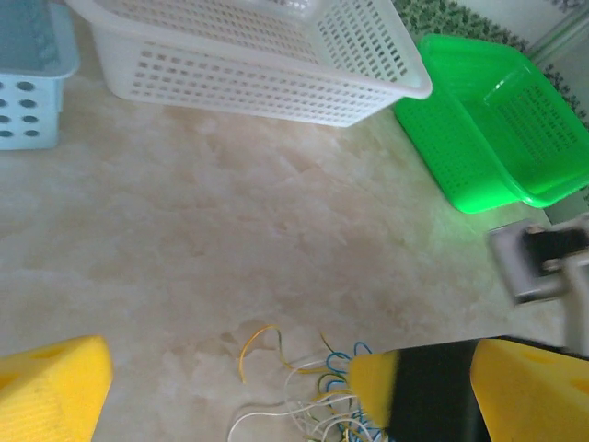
[request] left or right: which way must the blue basket at (23, 36) be moved to line up with the gripper?
[reply] right
[request] Is the direct distance between the white basket at (289, 69) and the gripper's fingertips at most 20 centimeters?
[reply] no
[request] Gripper should avoid the blue basket at (23, 36). Up or down in the image?
[reply] down
[request] After a forward step of 45 centimeters, would the gripper's fingertips sit beyond the blue basket at (23, 36)?
[reply] yes
